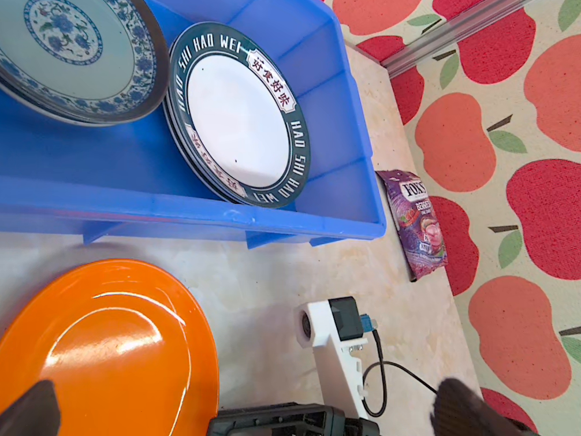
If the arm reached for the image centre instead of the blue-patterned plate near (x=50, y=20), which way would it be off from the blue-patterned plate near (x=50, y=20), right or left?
right
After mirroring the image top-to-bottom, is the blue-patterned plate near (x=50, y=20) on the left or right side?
left
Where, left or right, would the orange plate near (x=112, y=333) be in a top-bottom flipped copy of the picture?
left
